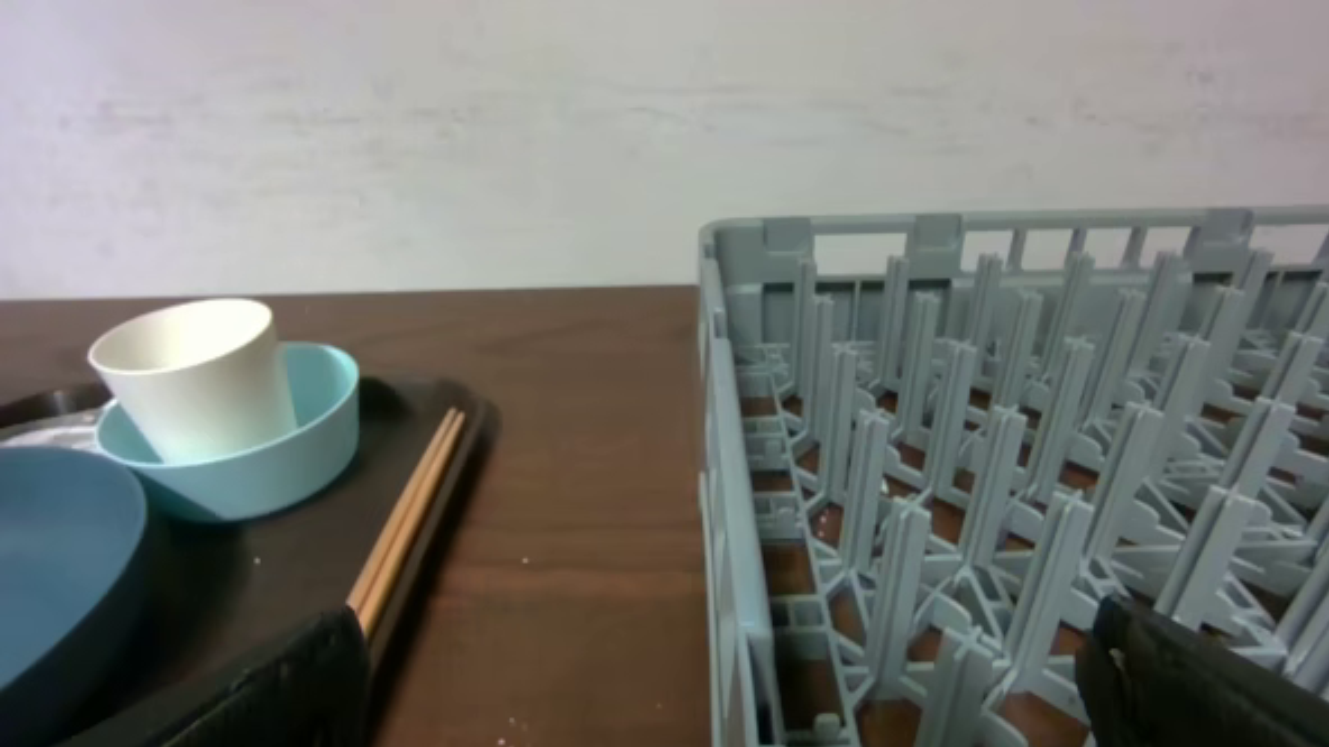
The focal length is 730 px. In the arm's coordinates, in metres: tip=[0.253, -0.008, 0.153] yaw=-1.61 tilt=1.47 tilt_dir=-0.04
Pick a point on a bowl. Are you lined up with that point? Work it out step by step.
Bowl: at (77, 541)
Spot straight below the gripper: below the image
Gap right in the image ≈ -0.292 m
Gap up in the image ≈ 0.185 m
Image right, in the arm's axes = (cos(yaw), sin(yaw)) = (cos(-1.61), sin(-1.61)) = (-0.039, -0.999)
Image up, in the arm's axes = (-sin(yaw), cos(yaw)) = (0.999, -0.039)
Move = gap right * image right + gap up * image up = -0.292 * (-0.039, -0.999) + 0.185 * (0.999, -0.039) = (0.196, 0.284) m
New position = tip + move = (0.253, -0.008) + (0.196, 0.284) = (0.449, 0.276) m
Length of the move = sqrt(0.196^2 + 0.284^2) = 0.345 m
Lined up (within 0.02 m)? 0.345 >= 0.02, so no
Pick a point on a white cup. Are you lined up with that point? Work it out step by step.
White cup: at (203, 373)
Spot straight below the gripper: below the image
Gap right in the image ≈ -0.230 m
Gap up in the image ≈ 0.219 m
Image right, in the arm's axes = (cos(yaw), sin(yaw)) = (cos(-1.61), sin(-1.61)) = (-0.039, -0.999)
Image up, in the arm's axes = (-sin(yaw), cos(yaw)) = (0.999, -0.039)
Move = gap right * image right + gap up * image up = -0.230 * (-0.039, -0.999) + 0.219 * (0.999, -0.039) = (0.228, 0.221) m
New position = tip + move = (0.253, -0.008) + (0.228, 0.221) = (0.481, 0.213) m
Length of the move = sqrt(0.228^2 + 0.221^2) = 0.318 m
Lined up (within 0.02 m)? 0.318 >= 0.02, so no
